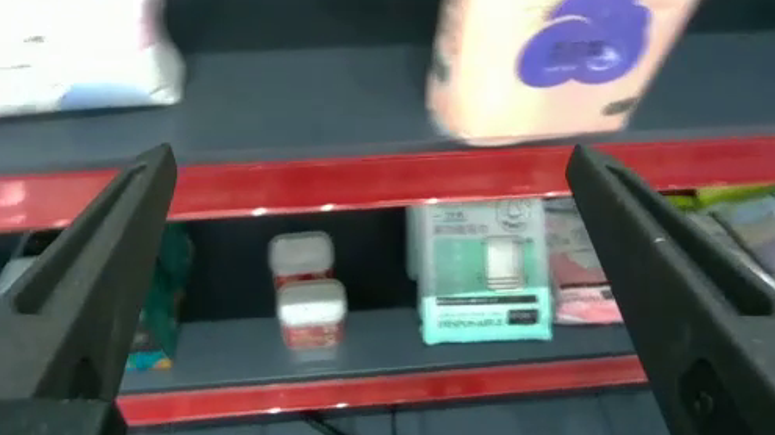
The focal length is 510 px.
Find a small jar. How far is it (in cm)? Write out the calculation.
Pixel: (310, 299)
Edge pixels: (279, 317), (345, 312)
Size in pixels = √((345 − 279)² + (317 − 312)²) = 66 px
Physical size ≈ 8.1 cm
Depth = focal length × physical size / size in pixels = 510 × 8.1 / 66 = 62.6 cm
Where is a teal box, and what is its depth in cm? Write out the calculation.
Pixel: (478, 258)
Edge pixels: (415, 277), (547, 268)
Size in pixels = √((547 − 415)² + (277 − 268)²) = 132 px
Physical size ≈ 18.3 cm
Depth = focal length × physical size / size in pixels = 510 × 18.3 / 132 = 70.7 cm
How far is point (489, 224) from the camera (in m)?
0.69
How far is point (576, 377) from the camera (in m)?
0.69
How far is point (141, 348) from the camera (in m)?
0.60
